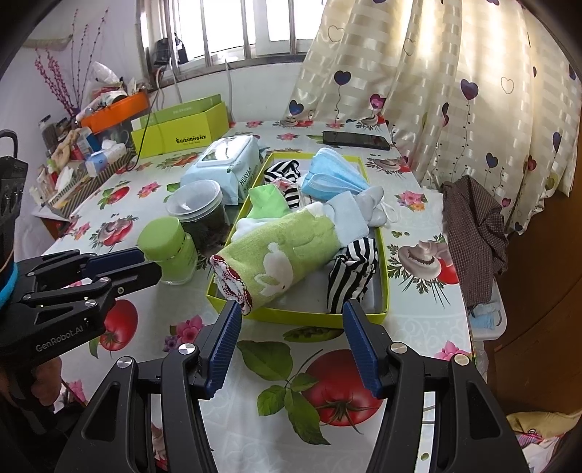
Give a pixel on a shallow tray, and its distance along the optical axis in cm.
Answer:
(384, 277), 18.4 cm

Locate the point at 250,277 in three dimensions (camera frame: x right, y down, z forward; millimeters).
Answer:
(-28, 21, 154)

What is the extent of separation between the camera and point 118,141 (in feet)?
1.850

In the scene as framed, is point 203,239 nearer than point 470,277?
Yes

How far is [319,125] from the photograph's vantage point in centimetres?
58.4

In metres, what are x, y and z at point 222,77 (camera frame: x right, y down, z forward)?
(-0.215, -0.537, 0.532)

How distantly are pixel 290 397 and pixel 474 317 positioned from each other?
61.2 centimetres

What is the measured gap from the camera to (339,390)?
0.148 m

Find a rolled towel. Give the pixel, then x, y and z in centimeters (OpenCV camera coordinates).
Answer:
(280, 255), at (-0.8, 0.6, 17.5)

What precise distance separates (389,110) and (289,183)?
47.4cm

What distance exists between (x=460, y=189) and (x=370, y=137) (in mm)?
307

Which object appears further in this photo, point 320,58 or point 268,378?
point 320,58

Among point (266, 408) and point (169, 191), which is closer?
point (266, 408)

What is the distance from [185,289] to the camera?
22.2 cm

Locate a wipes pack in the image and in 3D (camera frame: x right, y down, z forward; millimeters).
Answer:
(227, 164), at (-87, -115, 287)

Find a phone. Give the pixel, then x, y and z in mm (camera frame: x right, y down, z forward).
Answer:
[357, 140], at (158, -254, 474)

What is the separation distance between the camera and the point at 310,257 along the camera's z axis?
0.189 meters

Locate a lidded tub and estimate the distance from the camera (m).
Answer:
[200,211], 0.221 m

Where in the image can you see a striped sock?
[355,271]

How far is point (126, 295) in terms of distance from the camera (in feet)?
0.705

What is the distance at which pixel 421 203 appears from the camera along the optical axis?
0.984ft

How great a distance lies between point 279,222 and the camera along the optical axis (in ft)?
0.602

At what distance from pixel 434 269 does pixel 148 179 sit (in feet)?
1.834
